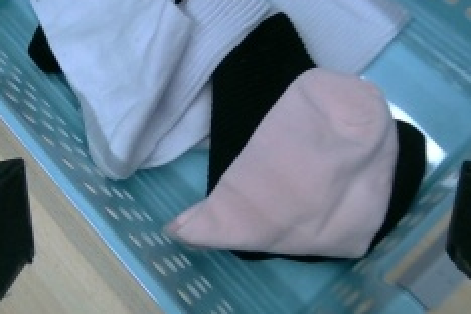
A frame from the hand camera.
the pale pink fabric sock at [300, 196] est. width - 4 inches.
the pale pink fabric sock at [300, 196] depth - 8 inches.
